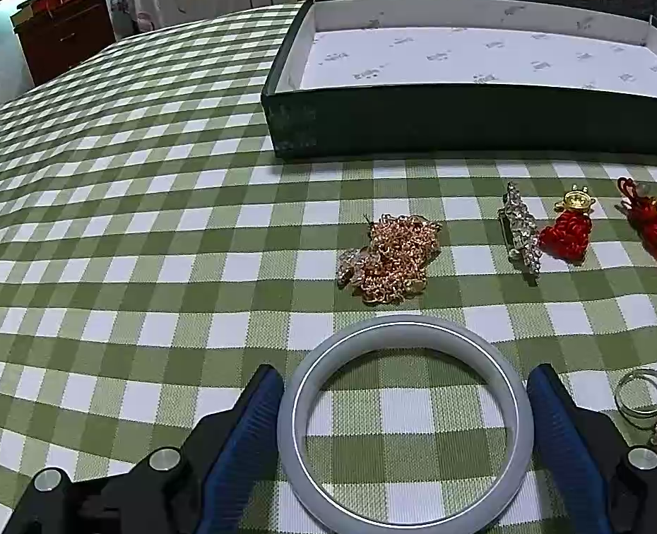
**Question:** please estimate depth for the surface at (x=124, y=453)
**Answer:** approximately 11.7 cm

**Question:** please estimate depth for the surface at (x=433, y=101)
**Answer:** approximately 17.7 cm

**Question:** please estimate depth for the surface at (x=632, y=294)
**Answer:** approximately 13.0 cm

